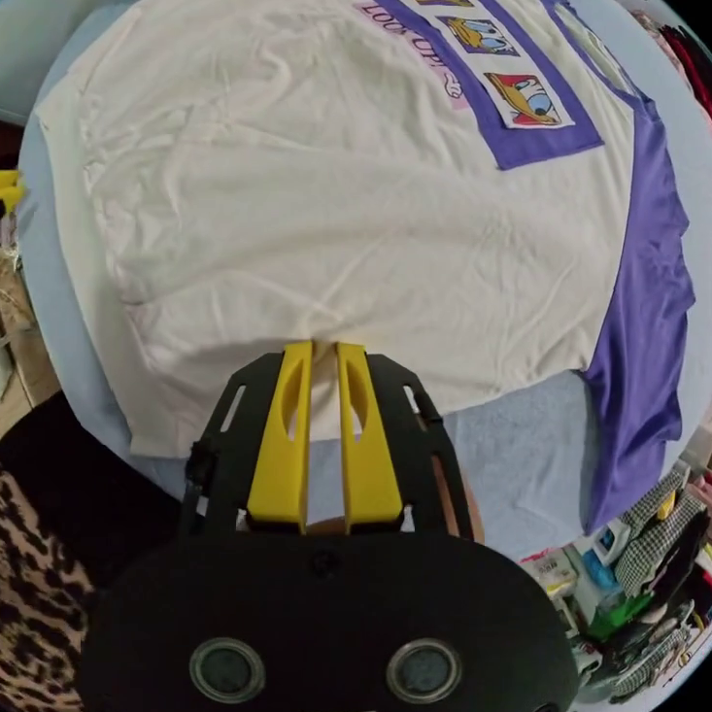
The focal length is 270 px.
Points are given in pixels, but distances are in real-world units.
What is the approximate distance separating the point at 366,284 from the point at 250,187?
127 millimetres

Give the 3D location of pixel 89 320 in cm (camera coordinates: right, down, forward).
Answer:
(-29.0, -4.1, 20.4)

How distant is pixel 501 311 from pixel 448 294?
0.179ft

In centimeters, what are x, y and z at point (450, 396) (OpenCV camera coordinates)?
(8.6, 3.6, 23.6)

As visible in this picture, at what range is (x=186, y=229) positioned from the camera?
191mm

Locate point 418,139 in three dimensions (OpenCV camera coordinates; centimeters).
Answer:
(5.7, -18.4, 18.5)

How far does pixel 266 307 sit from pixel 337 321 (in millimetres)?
61

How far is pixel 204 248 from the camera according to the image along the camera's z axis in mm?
197

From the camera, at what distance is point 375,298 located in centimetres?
21.8

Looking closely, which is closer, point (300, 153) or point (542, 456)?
point (300, 153)

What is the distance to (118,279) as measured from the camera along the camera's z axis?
0.636 ft

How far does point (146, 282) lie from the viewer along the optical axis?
198mm

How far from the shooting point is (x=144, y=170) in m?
0.168

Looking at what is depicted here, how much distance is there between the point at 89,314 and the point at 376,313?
0.306 m

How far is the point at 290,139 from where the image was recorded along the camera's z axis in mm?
179

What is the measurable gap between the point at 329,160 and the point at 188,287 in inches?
6.36

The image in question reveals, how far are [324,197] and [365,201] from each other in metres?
0.033

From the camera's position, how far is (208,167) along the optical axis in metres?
0.177

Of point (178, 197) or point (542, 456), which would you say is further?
point (542, 456)

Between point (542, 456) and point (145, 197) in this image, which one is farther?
point (542, 456)

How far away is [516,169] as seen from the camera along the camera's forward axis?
0.194 meters
